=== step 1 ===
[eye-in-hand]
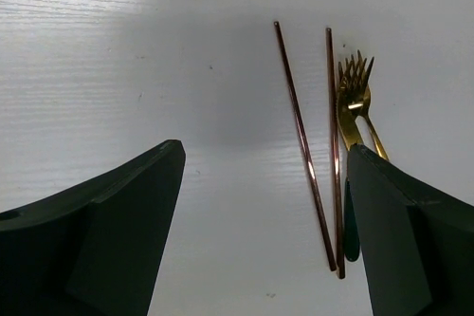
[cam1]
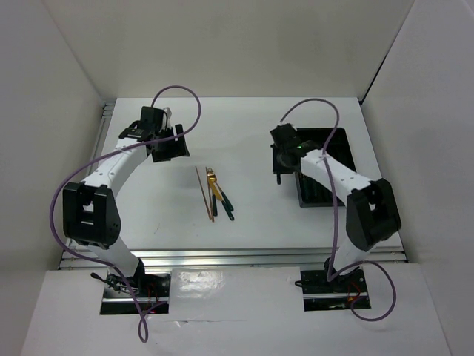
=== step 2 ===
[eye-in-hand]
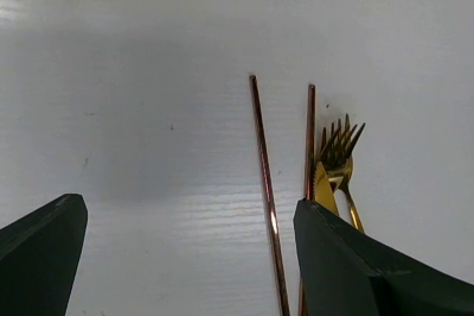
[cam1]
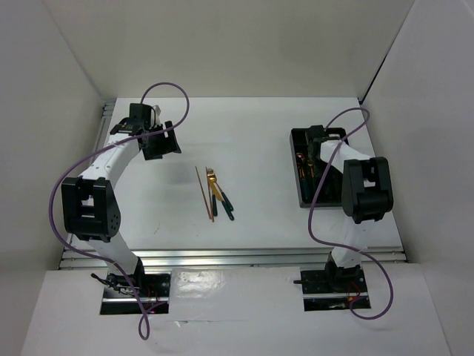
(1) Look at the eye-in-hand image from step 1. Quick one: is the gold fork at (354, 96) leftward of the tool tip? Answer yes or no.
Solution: no
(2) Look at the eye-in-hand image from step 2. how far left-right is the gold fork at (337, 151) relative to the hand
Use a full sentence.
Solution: The arm's lateral step to align the jaws with the gold fork at (337, 151) is 3.5 in right.
